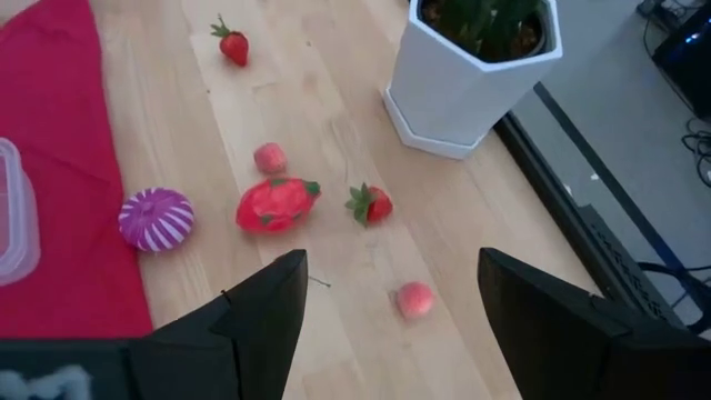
[request] Please report the distance between the lens and the spot at pixel column 530, row 235. Measure in centimetres. Reply in plain English.
[reply] The estimated depth of the spot at pixel column 530, row 235 from the camera is 37.4 centimeters.
[request] Please tell me whether the spot at pixel column 169, row 130 or the spot at pixel column 483, row 26 is farther from the camera. Reply in plain English.
[reply] Ranking the spot at pixel column 169, row 130 and the spot at pixel column 483, row 26 by depth, the farther comes out as the spot at pixel column 169, row 130.
[request] Could you figure out which of the spot at pixel column 514, row 131 and the spot at pixel column 573, row 22 is farther away? Reply in plain English.
[reply] Out of the spot at pixel column 514, row 131 and the spot at pixel column 573, row 22, the one further from the camera is the spot at pixel column 573, row 22.
[request] Find the difference in distance from the camera, the spot at pixel column 692, row 320 versus the spot at pixel column 101, row 36. Measure in centimetres. Reply in plain English.
[reply] Behind the spot at pixel column 101, row 36, at a greater camera distance, sits the spot at pixel column 692, row 320, by 78.1 centimeters.
